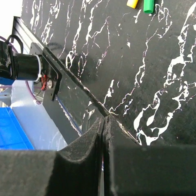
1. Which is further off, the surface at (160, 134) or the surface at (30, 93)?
The surface at (30, 93)
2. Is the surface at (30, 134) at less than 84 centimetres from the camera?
Yes
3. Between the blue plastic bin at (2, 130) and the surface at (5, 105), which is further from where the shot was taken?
The surface at (5, 105)
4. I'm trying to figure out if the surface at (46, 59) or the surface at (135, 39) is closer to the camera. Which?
The surface at (135, 39)
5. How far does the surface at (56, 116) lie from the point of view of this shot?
39.9 centimetres
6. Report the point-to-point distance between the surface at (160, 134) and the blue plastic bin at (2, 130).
54.6 centimetres
